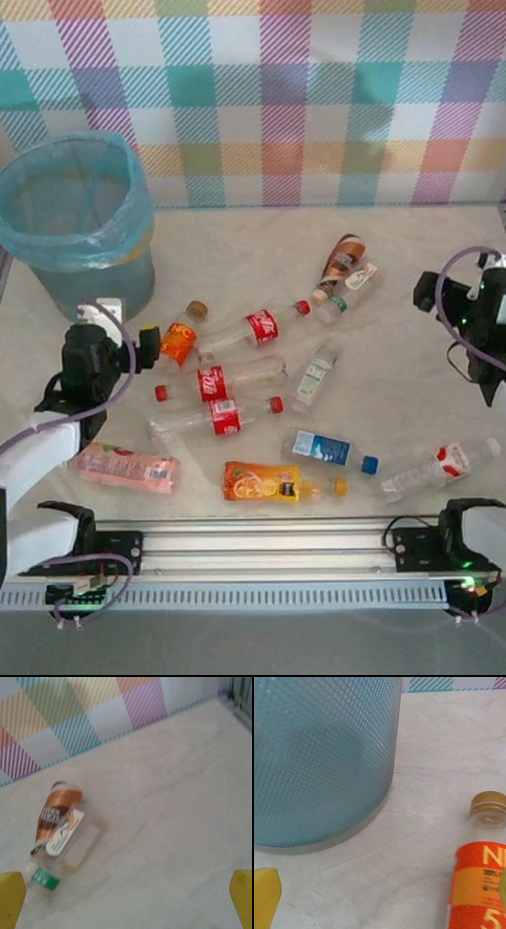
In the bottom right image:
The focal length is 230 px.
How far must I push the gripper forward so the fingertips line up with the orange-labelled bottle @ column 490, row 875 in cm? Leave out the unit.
5.0
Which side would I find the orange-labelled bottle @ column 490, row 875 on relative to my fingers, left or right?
right
